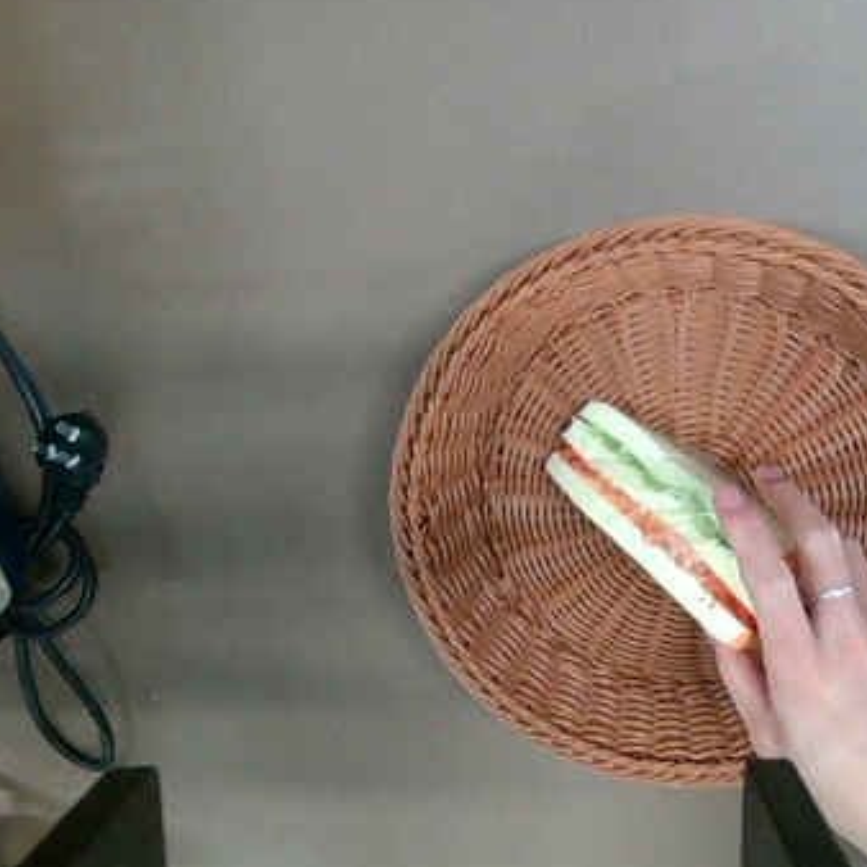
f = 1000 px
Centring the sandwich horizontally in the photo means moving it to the left.
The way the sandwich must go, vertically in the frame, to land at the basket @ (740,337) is up.
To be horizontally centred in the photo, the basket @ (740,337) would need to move left.
